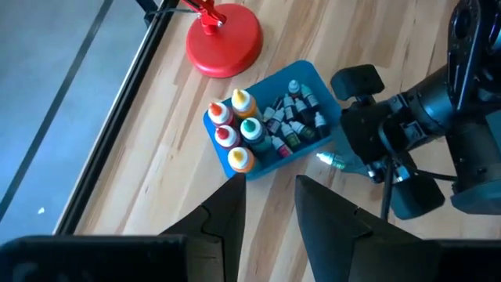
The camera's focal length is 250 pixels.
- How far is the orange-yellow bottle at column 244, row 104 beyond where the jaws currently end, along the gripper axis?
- 25.1 centimeters.
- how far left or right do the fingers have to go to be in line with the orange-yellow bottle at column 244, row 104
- Left: 2.1 centimeters.
